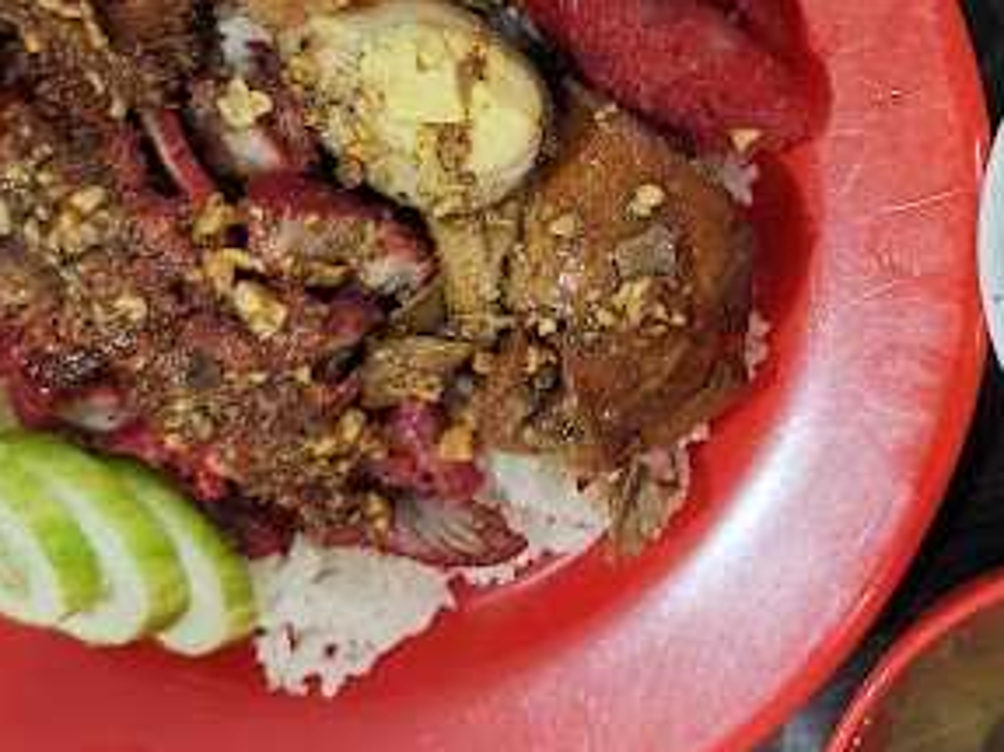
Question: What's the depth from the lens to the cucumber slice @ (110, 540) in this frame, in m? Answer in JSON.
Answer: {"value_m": 0.497}

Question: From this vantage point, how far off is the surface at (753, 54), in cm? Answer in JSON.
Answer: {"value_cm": 49.3}

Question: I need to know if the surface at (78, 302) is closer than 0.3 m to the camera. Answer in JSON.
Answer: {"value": false}

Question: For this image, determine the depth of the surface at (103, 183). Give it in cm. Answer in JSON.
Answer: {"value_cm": 49.6}

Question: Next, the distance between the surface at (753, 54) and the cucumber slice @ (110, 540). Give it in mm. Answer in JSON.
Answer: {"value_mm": 137}

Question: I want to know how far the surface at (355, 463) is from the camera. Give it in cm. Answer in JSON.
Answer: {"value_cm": 51.3}

